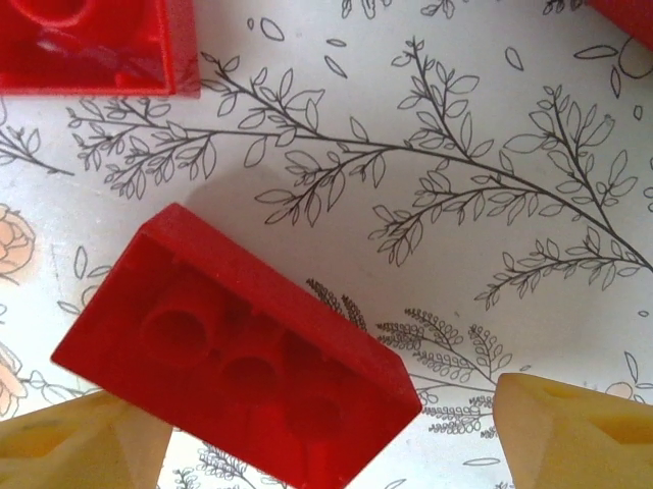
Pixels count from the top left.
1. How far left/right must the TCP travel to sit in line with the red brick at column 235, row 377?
left 2.0 cm
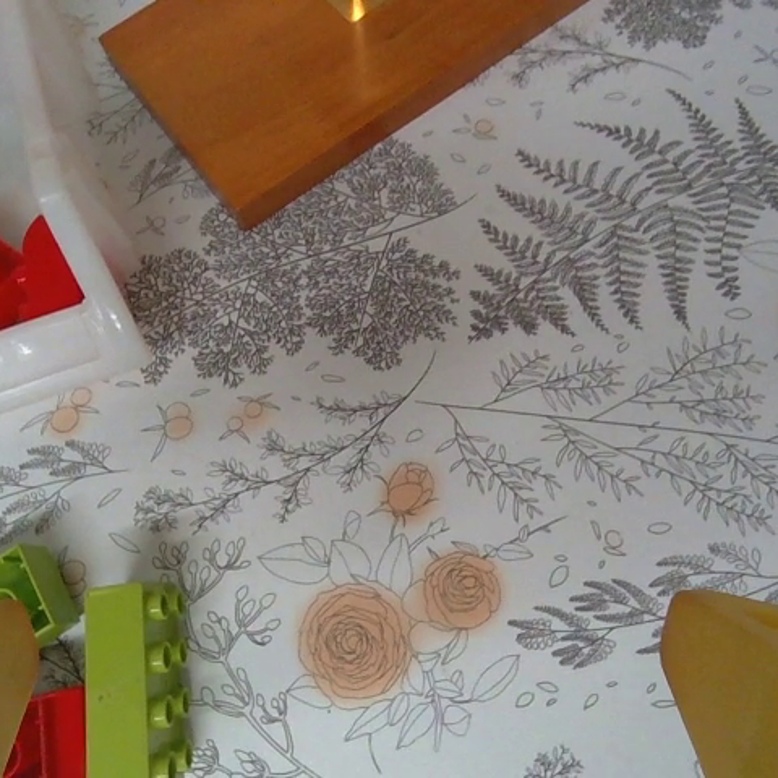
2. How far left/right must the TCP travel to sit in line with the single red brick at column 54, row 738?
left 9.3 cm
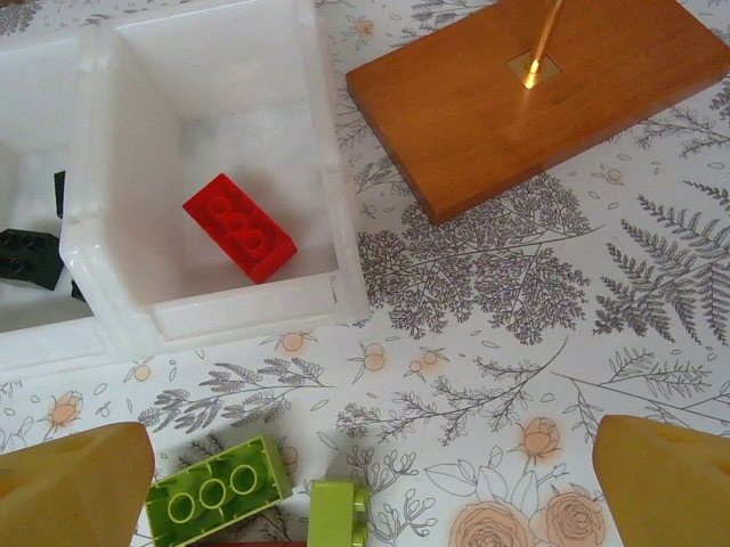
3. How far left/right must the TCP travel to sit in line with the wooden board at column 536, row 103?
right 10.3 cm
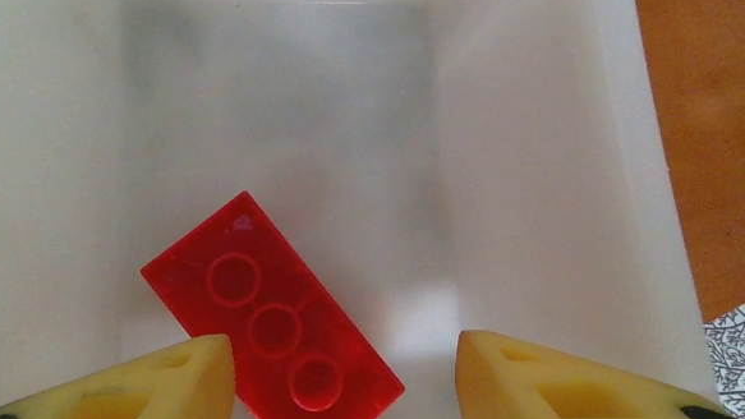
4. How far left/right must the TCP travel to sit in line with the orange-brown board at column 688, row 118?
right 11.3 cm
